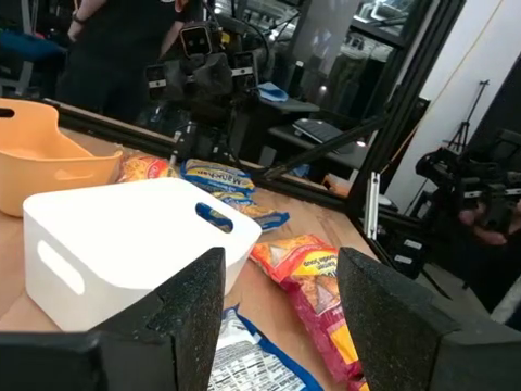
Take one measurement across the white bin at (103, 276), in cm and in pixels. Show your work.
Actual size ≈ 20.6 cm
Edges: (26, 266), (257, 237)
Size in the image = √((257 - 26)² + (266 - 237)²) = 233 px
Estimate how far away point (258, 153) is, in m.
1.223
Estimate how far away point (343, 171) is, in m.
1.093
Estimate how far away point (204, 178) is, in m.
0.625
